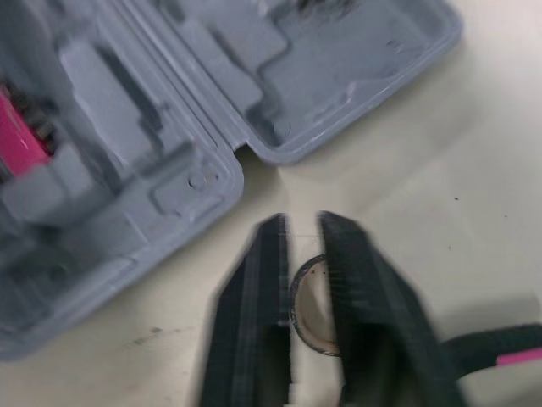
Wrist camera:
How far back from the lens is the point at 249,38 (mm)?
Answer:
172
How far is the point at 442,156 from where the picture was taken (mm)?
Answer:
171
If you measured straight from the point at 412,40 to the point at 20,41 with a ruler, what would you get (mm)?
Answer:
199
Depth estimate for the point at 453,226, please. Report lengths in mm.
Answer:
164
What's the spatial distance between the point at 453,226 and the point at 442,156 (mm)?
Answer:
37
